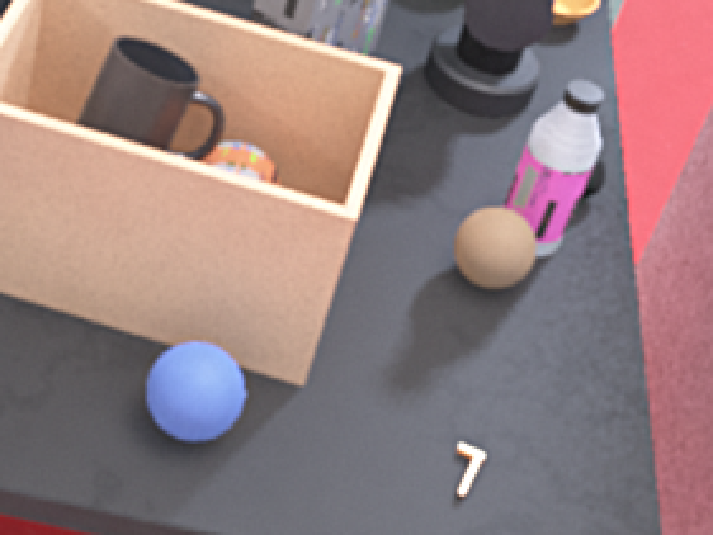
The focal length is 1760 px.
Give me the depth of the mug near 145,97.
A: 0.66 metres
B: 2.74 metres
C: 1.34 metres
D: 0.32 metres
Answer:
C: 1.34 metres
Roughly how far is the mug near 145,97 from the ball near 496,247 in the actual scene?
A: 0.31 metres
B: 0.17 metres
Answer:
A: 0.31 metres
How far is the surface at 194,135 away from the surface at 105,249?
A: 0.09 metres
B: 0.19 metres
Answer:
B: 0.19 metres
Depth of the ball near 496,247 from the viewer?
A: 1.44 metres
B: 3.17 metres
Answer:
A: 1.44 metres
